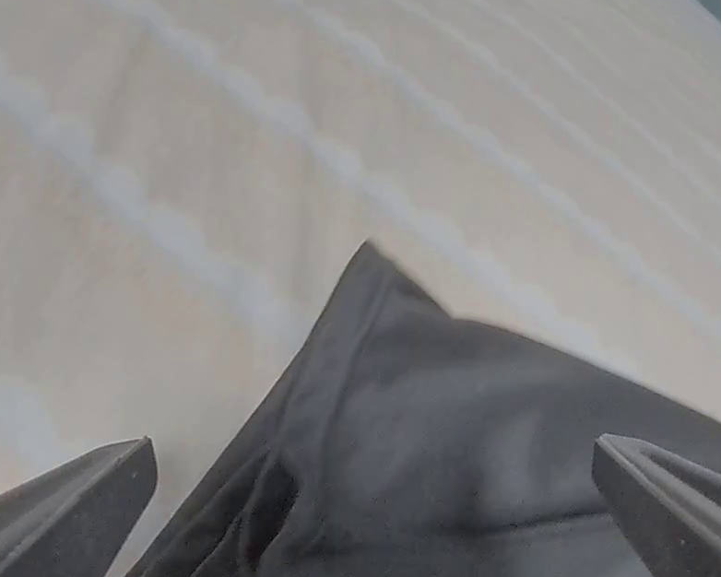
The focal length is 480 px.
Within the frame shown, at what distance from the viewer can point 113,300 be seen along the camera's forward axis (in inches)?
5.68

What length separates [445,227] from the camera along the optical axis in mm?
212

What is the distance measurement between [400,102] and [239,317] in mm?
146

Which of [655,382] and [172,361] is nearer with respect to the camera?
[172,361]

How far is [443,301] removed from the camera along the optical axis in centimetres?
19.4

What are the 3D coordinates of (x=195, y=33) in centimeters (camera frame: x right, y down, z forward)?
(-8.1, -12.1, 20.4)

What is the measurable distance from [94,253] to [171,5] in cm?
14.4

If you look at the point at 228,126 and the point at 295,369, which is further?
the point at 228,126

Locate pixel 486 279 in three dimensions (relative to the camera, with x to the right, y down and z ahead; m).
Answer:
(0.056, -0.003, 0.208)

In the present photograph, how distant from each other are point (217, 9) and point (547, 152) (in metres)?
0.21

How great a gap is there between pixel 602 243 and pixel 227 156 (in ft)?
0.67

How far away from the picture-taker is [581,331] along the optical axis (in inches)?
8.55

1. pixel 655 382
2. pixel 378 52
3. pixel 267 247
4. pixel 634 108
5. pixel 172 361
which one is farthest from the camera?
pixel 634 108

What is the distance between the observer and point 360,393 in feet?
0.52

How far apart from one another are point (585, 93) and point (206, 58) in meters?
0.28

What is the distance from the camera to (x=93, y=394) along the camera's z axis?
0.13 m

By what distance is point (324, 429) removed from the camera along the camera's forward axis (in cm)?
15.0

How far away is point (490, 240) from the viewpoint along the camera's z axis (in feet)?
0.72

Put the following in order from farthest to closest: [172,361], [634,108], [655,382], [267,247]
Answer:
[634,108] > [655,382] > [267,247] > [172,361]

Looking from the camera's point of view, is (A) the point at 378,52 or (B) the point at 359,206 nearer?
(B) the point at 359,206

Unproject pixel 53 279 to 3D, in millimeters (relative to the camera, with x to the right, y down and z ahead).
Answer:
(-98, 0, 138)

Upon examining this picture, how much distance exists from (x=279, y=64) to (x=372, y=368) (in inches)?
5.97

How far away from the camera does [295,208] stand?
0.609 feet
